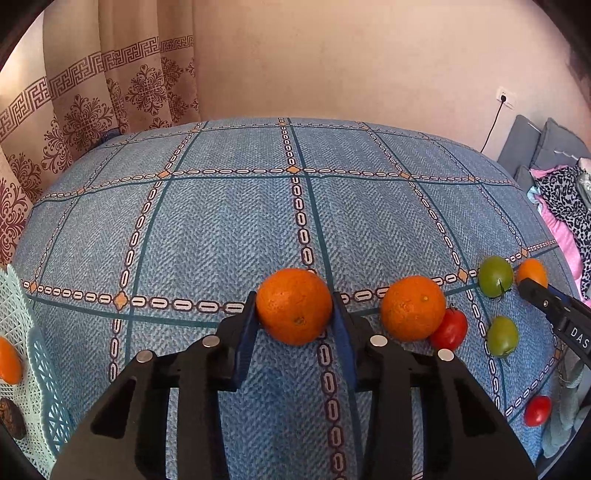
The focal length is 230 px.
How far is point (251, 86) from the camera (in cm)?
73.3
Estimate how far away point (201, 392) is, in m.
0.050
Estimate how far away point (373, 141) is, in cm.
27.3
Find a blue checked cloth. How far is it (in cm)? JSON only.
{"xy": [229, 229], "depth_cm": 15.7}
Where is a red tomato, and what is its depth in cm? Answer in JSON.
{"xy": [450, 329], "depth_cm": 10.1}
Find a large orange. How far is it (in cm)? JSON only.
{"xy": [294, 308], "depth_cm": 9.6}
